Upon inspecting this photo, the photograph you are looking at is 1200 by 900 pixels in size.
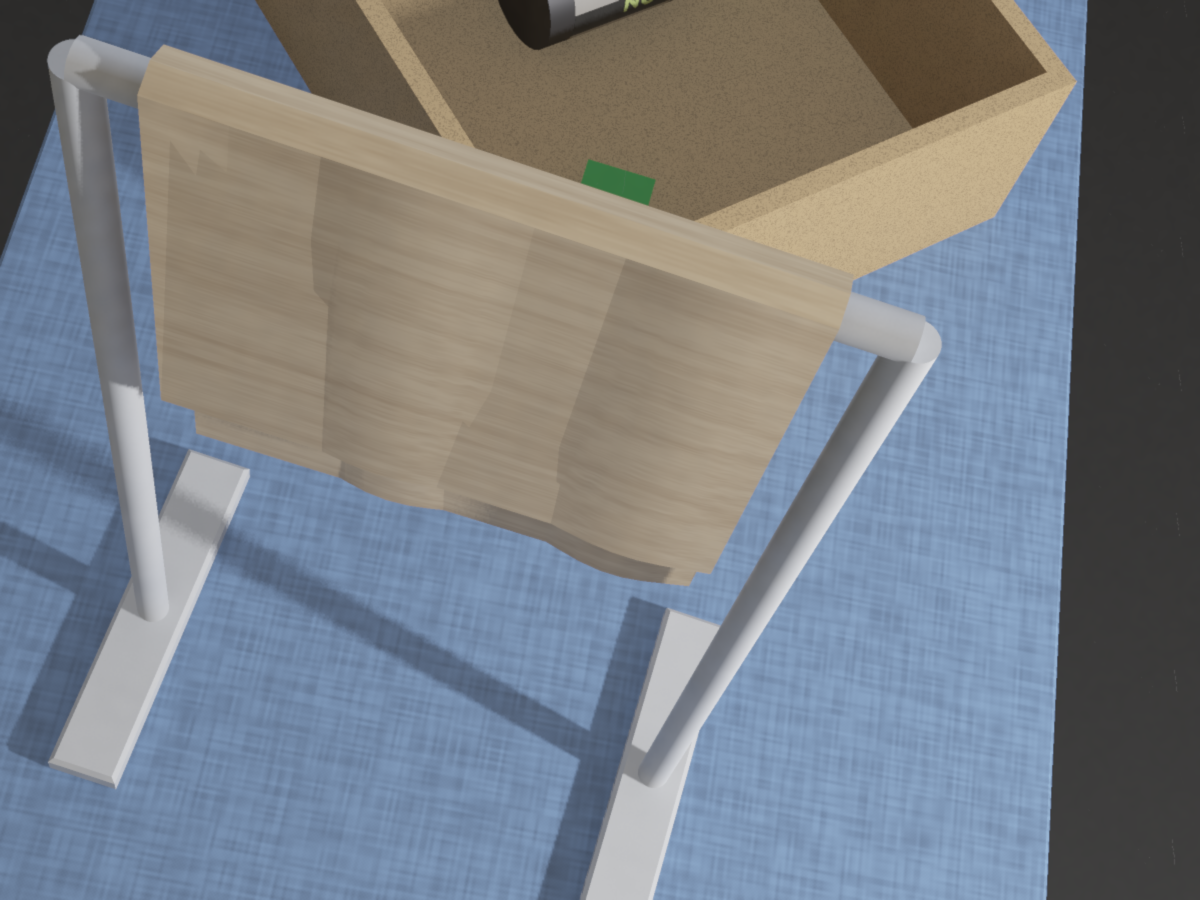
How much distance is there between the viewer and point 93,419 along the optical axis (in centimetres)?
90.0

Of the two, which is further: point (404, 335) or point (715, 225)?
point (715, 225)

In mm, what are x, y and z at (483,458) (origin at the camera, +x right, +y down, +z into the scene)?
(-37, 3, 611)

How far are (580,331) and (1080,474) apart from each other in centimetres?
143.1

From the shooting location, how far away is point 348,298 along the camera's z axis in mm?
550

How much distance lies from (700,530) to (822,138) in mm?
479

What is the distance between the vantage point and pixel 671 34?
105.4 cm

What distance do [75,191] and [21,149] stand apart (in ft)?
4.556

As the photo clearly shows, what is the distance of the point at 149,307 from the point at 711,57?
34.0 cm

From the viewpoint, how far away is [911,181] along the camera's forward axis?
0.927 m

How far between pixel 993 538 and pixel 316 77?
0.418 metres

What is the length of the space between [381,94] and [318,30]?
0.070 metres

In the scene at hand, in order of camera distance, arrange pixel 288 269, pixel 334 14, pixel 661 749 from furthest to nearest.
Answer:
pixel 334 14
pixel 661 749
pixel 288 269

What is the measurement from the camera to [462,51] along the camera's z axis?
1.027 meters

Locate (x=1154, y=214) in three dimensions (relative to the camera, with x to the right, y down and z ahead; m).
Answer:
(0.594, -0.252, 2.039)

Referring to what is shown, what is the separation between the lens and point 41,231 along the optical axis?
94.1 centimetres

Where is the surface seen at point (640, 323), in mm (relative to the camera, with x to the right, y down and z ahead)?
(11, -35, 520)

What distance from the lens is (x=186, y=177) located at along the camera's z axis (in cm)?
52.1

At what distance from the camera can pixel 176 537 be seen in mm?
868

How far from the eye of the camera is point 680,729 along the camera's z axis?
77.9cm

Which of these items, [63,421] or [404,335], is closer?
[404,335]

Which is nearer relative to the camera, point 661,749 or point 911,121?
point 661,749

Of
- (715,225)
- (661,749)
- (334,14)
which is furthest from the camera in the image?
(334,14)
